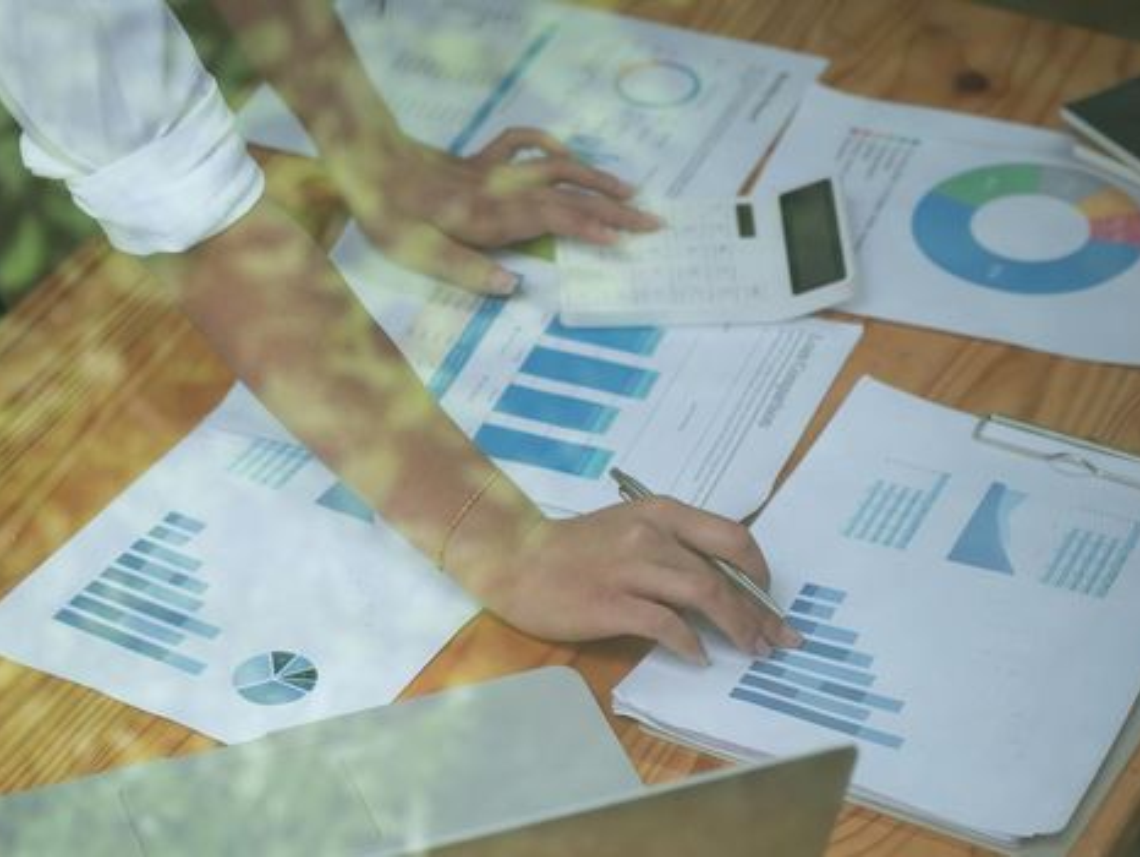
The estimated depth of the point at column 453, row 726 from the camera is 6 feet.
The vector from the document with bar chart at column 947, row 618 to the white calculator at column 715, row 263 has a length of 1 foot.
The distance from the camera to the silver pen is 6 feet.
